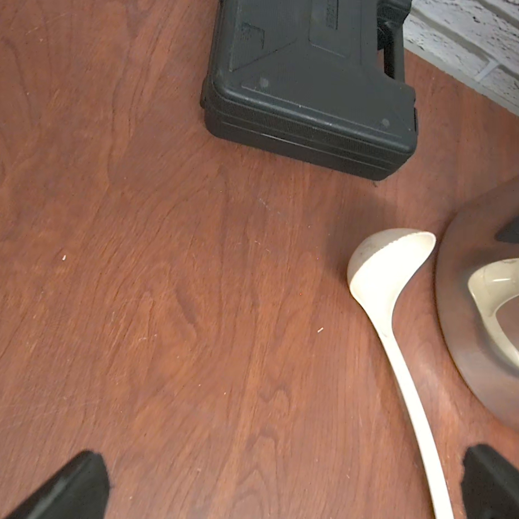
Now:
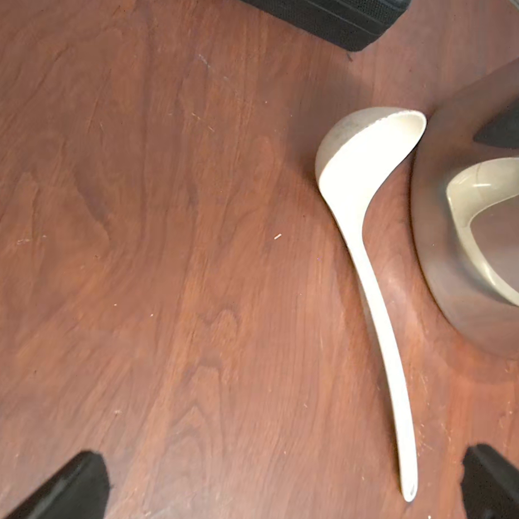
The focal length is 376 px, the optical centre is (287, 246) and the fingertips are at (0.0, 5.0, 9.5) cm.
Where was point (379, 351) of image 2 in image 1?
[412, 429]
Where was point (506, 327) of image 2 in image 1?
out of view
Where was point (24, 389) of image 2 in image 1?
[137, 447]
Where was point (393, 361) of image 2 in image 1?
[426, 439]
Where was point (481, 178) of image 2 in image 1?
[500, 274]
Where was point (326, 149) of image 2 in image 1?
[353, 263]
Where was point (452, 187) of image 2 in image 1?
[474, 282]
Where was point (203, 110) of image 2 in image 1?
[263, 237]
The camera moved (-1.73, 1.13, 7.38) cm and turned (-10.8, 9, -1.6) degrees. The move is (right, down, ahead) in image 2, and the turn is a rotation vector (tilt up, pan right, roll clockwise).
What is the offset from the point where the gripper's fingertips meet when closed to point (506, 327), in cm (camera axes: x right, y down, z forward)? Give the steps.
In image 1: out of view, so can't triangulate
Estimated depth ≈ 27.3 cm
Right of the camera ≈ 15.9 cm
Down from the camera ≈ 5.5 cm
Offset = (right, down, depth) - fingertips = (15.9, 5.5, 27.3) - (0.0, 5.0, 9.5) = (15.9, 0.5, 17.8) cm
If I closed now, would that point be between the fingertips? no
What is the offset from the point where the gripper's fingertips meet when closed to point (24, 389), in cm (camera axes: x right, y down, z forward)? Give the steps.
In image 1: (137, 447)
Lens distortion: small
Without the rotation = (137, 447) rotated by (10.8, -9, 1.6) degrees = (74, 370)
Shift in x = 74 - 24 = 50 px
Pixels from centre = 74 - 287 = -213 px
Depth = (focal length × move right - pixels from centre × move ahead) / shift = (376 × (-1.73) - (-213) × 7.38) / 50 = (-650.48 - (-1571.94)) / 50 = 921.46 / 50 = 18.4 cm
Right of the camera ≈ -12.9 cm
Down from the camera ≈ 6.6 cm
Offset = (right, down, depth) - fingertips = (-12.9, 6.6, 18.4) - (0.0, 5.0, 9.5) = (-12.9, 1.6, 8.9) cm
If I closed now, would that point be between the fingertips? no
